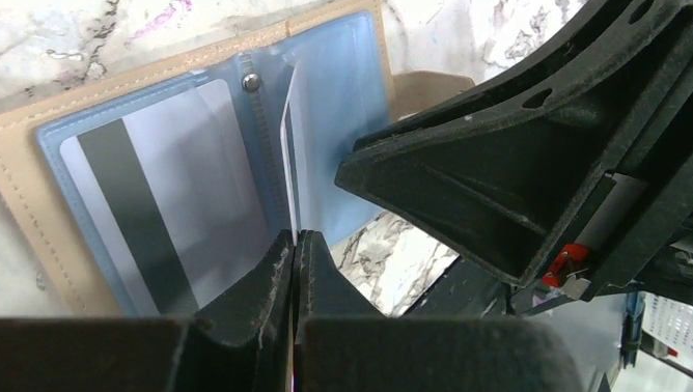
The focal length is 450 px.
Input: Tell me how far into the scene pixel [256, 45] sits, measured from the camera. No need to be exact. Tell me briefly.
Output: I'd estimate 16 centimeters.
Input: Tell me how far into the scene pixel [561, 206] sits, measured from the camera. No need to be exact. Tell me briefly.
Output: I'd estimate 15 centimeters.
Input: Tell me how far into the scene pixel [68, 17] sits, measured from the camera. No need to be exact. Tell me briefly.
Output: I'd estimate 12 centimeters.
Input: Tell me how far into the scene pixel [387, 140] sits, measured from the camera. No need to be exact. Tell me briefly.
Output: I'd estimate 17 centimeters.
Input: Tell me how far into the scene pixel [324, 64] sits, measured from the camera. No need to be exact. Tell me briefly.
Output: I'd estimate 18 centimeters.
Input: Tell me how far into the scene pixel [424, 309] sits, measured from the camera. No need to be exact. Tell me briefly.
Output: I'd estimate 29 centimeters.
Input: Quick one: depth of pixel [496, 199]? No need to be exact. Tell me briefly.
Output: It's about 16 centimeters away.
